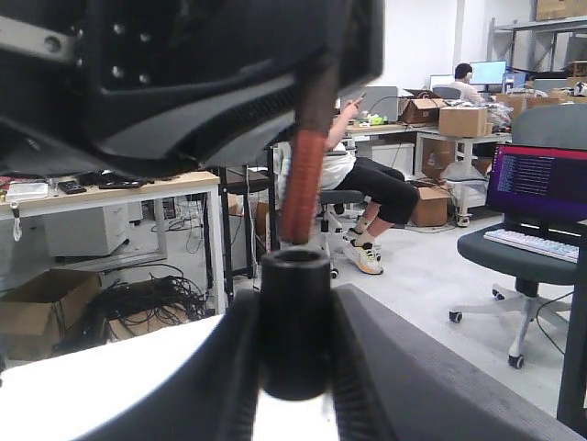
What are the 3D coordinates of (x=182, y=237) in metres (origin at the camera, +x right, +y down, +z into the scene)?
(-0.776, 0.267, 3.138)

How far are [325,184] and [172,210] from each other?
4.823 ft

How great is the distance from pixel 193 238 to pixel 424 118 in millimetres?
1970

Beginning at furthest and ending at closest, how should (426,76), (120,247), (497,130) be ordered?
1. (426,76)
2. (497,130)
3. (120,247)

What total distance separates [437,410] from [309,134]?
0.066 meters

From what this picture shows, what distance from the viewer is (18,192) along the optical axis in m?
1.582

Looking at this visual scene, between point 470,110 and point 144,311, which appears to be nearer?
point 144,311

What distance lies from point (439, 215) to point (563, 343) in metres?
1.435

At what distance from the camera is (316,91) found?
0.108 meters

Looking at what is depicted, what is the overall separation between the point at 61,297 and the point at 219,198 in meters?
0.790

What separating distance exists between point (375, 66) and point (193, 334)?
675 mm

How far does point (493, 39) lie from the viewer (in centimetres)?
566.6

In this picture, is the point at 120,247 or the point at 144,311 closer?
the point at 144,311

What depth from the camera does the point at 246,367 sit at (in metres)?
0.091

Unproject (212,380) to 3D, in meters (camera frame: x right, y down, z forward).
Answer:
(-0.014, 0.030, 0.076)

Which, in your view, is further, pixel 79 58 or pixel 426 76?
pixel 426 76

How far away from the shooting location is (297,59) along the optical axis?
107 mm

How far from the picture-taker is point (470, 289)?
7.691 feet

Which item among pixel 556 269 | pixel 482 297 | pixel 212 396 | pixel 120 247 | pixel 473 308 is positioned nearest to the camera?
pixel 212 396

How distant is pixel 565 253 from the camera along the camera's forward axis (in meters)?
1.690

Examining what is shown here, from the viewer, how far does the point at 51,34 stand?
5.26 inches

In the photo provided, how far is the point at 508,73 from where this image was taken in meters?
5.504

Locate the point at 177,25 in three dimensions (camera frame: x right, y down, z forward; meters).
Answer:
(-0.034, -0.050, 0.130)
